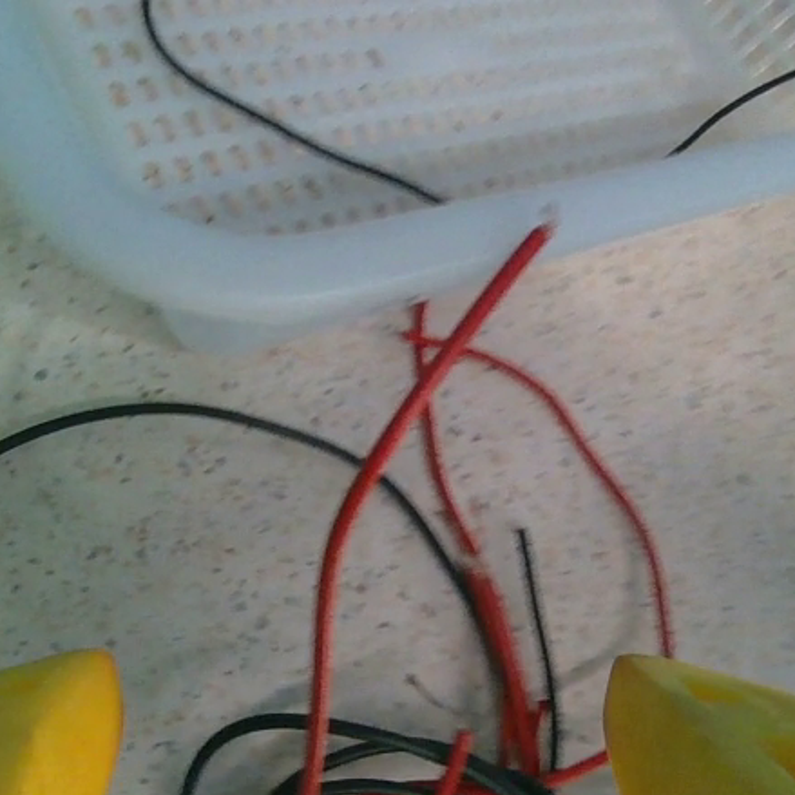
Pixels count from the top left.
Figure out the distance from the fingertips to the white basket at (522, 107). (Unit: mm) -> Roughly 249 mm.
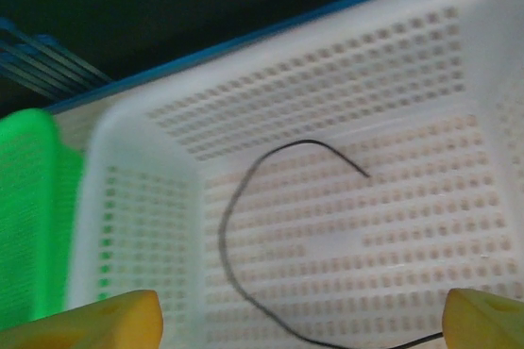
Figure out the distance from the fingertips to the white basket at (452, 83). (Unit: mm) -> Roughly 241 mm.
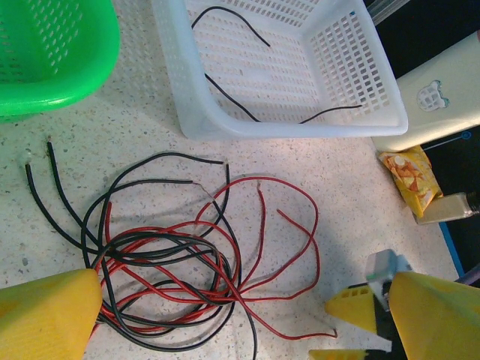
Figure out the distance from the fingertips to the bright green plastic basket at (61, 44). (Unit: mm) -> Roughly 236 mm.
